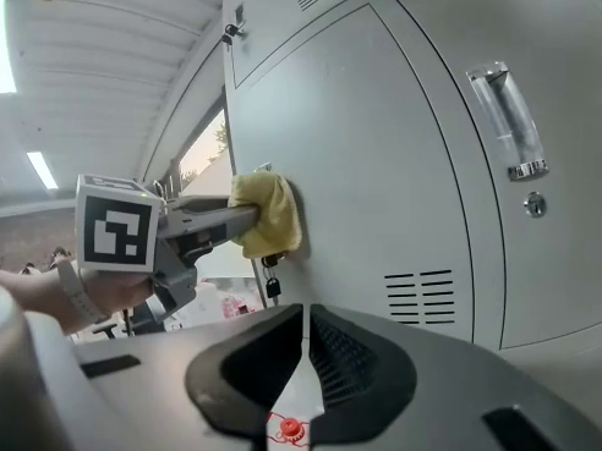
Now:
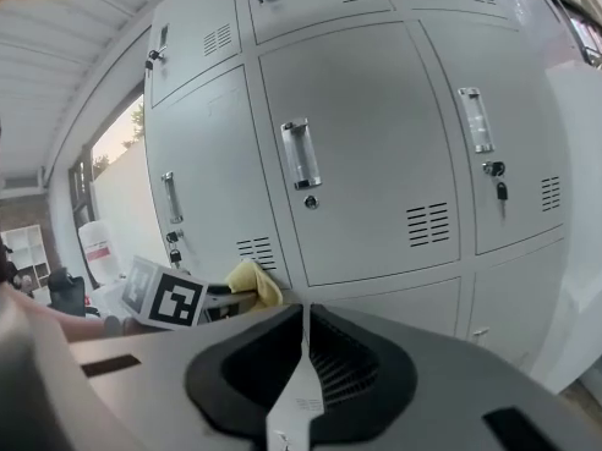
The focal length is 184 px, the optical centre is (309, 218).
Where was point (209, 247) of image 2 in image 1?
[330, 280]
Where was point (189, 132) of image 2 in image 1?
[294, 103]
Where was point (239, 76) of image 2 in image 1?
[366, 16]
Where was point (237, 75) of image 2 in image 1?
[363, 16]
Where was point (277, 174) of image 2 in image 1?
[474, 154]
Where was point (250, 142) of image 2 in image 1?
[413, 100]
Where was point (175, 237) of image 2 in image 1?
[274, 261]
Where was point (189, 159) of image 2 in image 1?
[296, 142]
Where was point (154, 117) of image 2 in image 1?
[240, 97]
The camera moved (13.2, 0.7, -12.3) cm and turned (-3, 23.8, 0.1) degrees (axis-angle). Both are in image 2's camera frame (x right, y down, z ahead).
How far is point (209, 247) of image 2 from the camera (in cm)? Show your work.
Same point in image 1: (330, 280)
Lens distortion: too large to triangulate
Depth ≈ 33.9 cm
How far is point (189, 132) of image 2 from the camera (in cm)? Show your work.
Same point in image 1: (294, 103)
Lens distortion: too large to triangulate
Depth ≈ 31.1 cm
